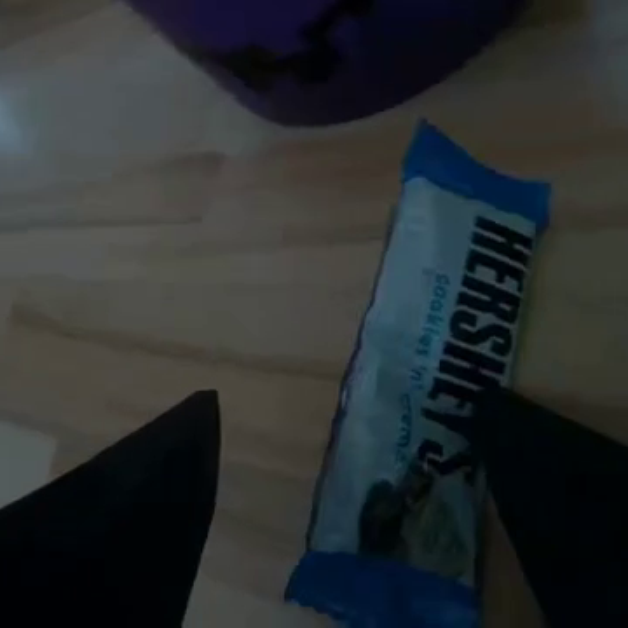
Operator: how far to the purple bucket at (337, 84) from the fingertips
(in cm) Number only.
Robot: 7.9
